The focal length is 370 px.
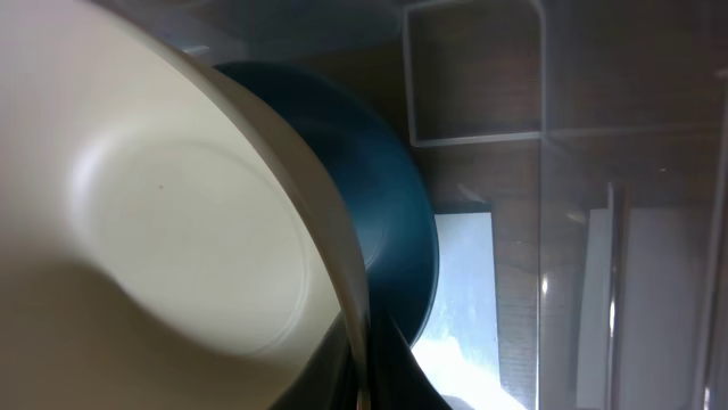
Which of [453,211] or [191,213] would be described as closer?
[191,213]

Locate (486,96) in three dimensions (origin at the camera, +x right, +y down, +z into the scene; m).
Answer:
(0.067, -0.057, 0.197)

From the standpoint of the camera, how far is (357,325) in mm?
77

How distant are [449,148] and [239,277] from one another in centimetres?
13.0

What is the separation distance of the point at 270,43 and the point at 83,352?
0.185 metres

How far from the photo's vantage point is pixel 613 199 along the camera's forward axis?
192 mm

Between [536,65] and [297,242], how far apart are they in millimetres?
150

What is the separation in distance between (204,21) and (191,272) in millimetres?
167

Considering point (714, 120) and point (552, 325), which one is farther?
point (552, 325)

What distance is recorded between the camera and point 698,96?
172mm

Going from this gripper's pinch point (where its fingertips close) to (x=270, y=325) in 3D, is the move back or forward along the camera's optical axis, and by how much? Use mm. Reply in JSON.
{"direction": "forward", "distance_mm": 58}

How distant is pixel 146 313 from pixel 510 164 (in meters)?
0.195

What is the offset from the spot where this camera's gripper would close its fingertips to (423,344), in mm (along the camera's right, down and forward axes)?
(41, 57, 146)

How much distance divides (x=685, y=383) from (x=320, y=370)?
0.799 ft

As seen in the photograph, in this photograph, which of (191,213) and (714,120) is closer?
(191,213)

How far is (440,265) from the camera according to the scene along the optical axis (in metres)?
0.221

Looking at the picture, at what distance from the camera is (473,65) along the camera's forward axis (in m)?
0.195

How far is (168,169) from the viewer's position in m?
0.148

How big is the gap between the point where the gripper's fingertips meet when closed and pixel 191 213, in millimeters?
94

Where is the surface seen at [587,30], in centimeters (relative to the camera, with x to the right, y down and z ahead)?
(11.1, -8.5, 17.9)

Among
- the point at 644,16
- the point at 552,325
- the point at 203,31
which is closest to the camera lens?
the point at 644,16

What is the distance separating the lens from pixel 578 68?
7.23 inches

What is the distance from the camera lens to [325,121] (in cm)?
21.8

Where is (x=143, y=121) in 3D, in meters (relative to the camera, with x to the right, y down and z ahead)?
(-0.084, -0.032, 0.141)

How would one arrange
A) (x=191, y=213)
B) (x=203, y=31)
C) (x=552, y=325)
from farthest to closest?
(x=203, y=31) > (x=552, y=325) > (x=191, y=213)

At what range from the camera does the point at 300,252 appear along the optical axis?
5.55 inches

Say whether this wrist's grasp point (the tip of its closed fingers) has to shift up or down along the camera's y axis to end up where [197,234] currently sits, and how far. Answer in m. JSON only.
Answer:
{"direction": "up", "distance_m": 0.022}
